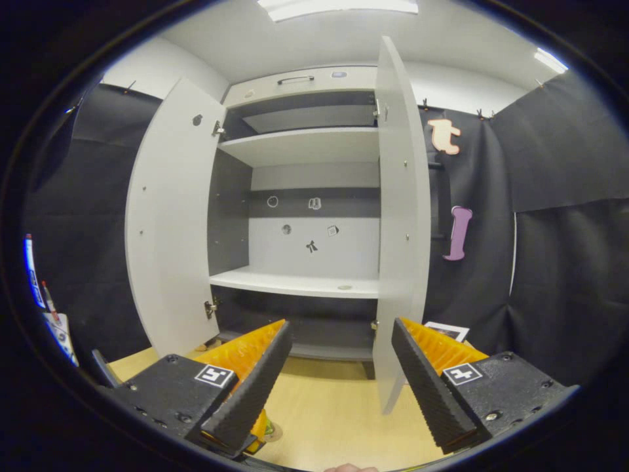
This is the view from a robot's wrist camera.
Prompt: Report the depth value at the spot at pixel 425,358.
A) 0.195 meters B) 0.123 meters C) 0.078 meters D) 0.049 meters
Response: C

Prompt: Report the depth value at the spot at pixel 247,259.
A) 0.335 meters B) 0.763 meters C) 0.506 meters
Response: B

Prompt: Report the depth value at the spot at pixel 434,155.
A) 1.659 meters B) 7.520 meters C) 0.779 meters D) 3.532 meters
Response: C

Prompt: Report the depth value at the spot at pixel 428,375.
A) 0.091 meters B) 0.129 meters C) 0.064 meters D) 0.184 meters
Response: C

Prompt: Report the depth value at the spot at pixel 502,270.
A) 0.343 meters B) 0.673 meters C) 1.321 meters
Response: B

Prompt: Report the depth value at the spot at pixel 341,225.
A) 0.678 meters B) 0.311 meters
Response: A

